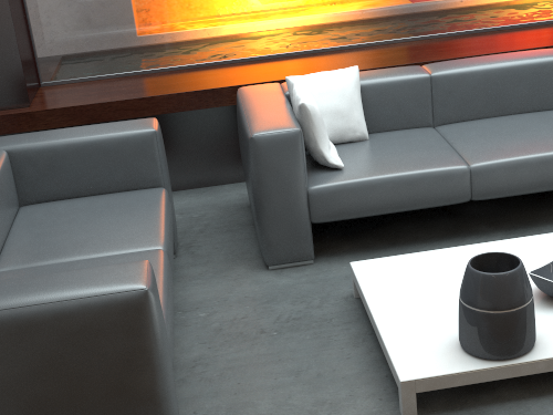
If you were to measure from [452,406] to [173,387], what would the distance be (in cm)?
96

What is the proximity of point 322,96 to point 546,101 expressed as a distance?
1217mm

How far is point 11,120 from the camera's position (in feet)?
17.7

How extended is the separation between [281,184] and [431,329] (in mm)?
1137

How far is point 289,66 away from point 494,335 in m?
2.85

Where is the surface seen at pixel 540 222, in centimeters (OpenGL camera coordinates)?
(128, -7, -471)

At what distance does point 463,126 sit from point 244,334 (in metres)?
1.74

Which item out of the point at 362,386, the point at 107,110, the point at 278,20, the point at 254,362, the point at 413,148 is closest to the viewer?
the point at 362,386

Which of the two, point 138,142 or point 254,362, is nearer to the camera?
point 254,362

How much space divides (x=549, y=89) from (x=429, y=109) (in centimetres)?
64

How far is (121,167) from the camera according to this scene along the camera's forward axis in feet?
15.1

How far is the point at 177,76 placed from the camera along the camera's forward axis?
19.0 feet

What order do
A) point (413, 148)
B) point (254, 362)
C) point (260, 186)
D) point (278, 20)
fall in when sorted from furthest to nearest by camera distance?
point (278, 20)
point (413, 148)
point (260, 186)
point (254, 362)

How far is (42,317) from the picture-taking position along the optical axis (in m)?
2.92

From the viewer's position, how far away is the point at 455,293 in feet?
12.4

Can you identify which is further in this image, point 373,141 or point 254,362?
point 373,141

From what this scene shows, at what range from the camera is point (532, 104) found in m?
5.09

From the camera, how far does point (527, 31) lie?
594 cm

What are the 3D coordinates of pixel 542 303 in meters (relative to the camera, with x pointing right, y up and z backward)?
(1.00, -0.36, -3.62)

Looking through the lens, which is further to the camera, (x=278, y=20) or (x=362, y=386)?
(x=278, y=20)

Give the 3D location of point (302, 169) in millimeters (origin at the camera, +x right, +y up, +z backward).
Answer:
(117, 168, -4378)

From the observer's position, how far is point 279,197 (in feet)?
14.4

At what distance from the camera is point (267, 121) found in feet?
14.6
